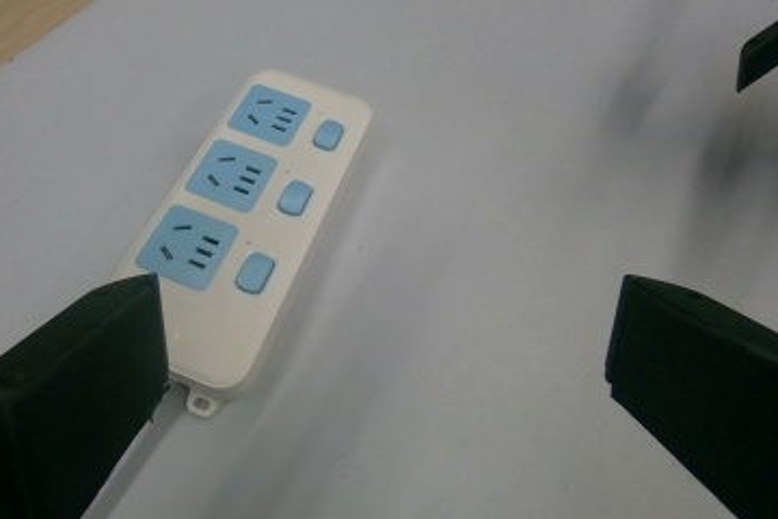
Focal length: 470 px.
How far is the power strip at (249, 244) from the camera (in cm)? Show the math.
True size ≈ 7.1 cm
Edge pixels: (163, 204), (303, 269)
Size in the image = sqrt((303 - 163)^2 + (269 - 204)^2) = 154 px
Distance = focal length * true size / size in the image = 470 * 7.1 / 154 = 21.7 cm
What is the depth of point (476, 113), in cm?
29.3
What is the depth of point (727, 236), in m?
0.268
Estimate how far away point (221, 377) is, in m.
0.182
